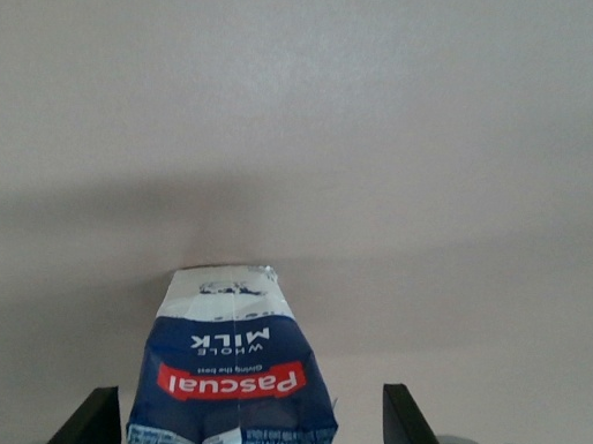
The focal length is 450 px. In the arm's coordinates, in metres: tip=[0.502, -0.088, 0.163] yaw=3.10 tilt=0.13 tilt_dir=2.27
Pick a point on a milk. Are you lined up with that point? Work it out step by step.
Milk: at (232, 407)
Spot straight below the gripper: (251, 392)
Offset right in the image ≈ -0.006 m
Offset up in the image ≈ 0.004 m
Image right, in the arm's axes = (cos(yaw), sin(yaw)) = (cos(3.10), sin(3.10)) = (-0.999, 0.042)
Image up, in the arm's axes = (-sin(yaw), cos(yaw)) = (-0.042, -0.999)
Move = offset right * image right + offset up * image up = -0.006 * (-0.999, 0.042) + 0.004 * (-0.042, -0.999) = (0.006, -0.004) m
New position = tip + move = (0.502, -0.088) + (0.006, -0.004) = (0.508, -0.092) m
Length of the move = sqrt(0.006^2 + (-0.004)^2) = 0.007 m
Lined up (within 0.02 m)? 0.007 < 0.02, so yes
